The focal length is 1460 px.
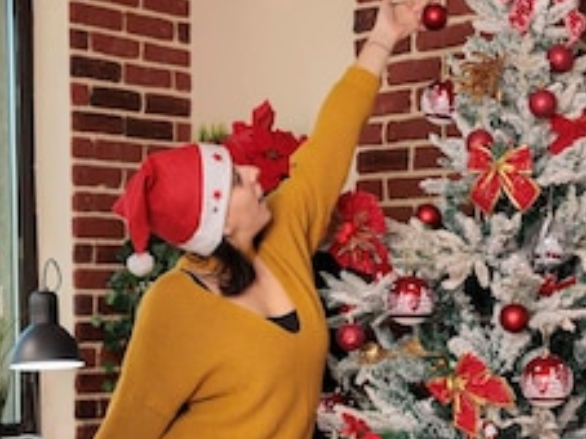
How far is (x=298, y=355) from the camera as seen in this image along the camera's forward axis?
110 inches

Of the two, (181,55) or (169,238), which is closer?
(169,238)

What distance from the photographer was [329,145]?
313 cm

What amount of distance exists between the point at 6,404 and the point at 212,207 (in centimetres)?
192

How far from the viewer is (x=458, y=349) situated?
9.25 feet

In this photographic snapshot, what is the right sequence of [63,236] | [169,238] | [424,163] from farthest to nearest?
[63,236] → [424,163] → [169,238]

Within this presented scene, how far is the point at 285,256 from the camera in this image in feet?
9.64

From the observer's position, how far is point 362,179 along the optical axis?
3867mm

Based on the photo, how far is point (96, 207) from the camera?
4481mm

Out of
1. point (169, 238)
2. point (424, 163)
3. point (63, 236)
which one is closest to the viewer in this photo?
point (169, 238)

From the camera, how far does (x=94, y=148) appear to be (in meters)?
4.48

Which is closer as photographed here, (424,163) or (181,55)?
(424,163)

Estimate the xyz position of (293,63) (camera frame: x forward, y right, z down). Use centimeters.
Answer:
(435, 0, -46)

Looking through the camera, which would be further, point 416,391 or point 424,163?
point 424,163

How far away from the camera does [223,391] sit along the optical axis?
107 inches

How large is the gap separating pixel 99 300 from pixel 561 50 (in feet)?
6.54

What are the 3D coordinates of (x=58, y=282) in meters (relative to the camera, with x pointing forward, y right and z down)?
(4.44, -0.70, 0.19)

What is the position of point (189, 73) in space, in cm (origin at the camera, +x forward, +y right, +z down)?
(473, -32, -46)

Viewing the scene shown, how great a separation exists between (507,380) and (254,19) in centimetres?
198

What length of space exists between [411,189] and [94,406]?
131cm

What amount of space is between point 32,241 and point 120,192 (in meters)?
0.30

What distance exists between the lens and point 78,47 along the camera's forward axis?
4.45 m

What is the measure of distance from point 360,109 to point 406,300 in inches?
21.1
